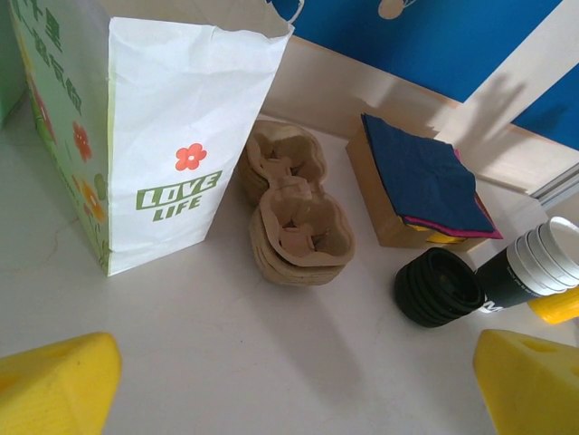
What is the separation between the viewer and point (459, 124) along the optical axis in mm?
689

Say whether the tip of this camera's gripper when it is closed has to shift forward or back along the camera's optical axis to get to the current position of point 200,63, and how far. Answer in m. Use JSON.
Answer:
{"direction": "forward", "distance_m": 0.107}

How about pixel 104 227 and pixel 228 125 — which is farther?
pixel 104 227

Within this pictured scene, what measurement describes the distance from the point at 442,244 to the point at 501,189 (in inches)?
14.52

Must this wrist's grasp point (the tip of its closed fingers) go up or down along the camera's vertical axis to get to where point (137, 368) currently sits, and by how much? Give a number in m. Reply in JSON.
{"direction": "down", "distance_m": 0.100}

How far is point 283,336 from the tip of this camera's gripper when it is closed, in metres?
0.311

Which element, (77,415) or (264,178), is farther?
(264,178)

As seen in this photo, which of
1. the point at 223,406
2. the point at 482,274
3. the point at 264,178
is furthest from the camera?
the point at 482,274

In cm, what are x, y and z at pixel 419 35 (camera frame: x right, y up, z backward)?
(19.7, 27.5, -53.7)

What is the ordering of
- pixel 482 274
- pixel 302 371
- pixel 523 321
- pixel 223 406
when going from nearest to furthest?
1. pixel 223 406
2. pixel 302 371
3. pixel 482 274
4. pixel 523 321

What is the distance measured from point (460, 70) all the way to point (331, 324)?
473mm

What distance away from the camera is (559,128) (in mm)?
712

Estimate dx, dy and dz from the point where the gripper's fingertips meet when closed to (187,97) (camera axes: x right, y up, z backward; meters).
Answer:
(-0.064, 0.108, -0.123)

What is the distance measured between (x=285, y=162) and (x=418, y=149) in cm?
25.3

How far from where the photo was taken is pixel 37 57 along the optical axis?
0.255 m

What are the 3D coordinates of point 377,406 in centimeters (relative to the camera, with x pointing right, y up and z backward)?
(9.6, -20.7, -38.7)

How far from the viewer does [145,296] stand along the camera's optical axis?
353 mm

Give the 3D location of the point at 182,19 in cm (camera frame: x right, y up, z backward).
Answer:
(-5.5, 10.1, -18.0)

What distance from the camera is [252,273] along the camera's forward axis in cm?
41.8

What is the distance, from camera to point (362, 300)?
18.17 inches

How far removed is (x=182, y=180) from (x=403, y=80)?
1.534 ft

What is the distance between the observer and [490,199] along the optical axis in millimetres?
768

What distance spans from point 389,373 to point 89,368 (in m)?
0.401

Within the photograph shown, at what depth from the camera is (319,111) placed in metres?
0.638

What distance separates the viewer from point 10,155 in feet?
1.238

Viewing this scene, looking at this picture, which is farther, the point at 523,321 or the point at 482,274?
the point at 523,321

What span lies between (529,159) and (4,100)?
0.929 metres
